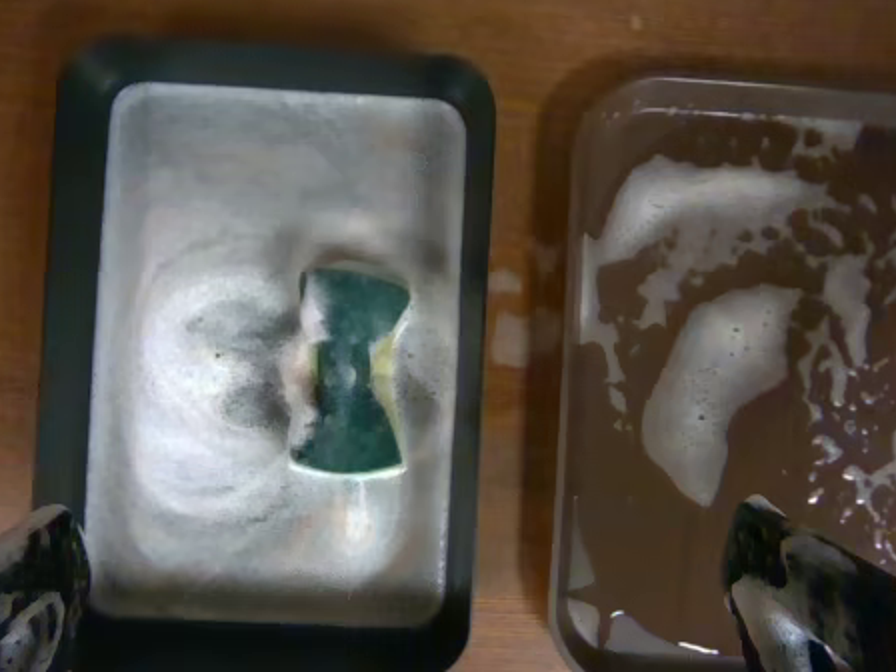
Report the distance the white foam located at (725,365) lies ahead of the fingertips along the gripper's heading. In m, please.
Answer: The forward offset of the white foam located at (725,365) from the gripper's fingertips along the tool axis is 0.209 meters.
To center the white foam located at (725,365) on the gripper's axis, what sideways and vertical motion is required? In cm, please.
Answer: To line the gripper up with the white foam located at (725,365) in its own frame, it should move 15.8 centimeters to the right and 9.3 centimeters down.
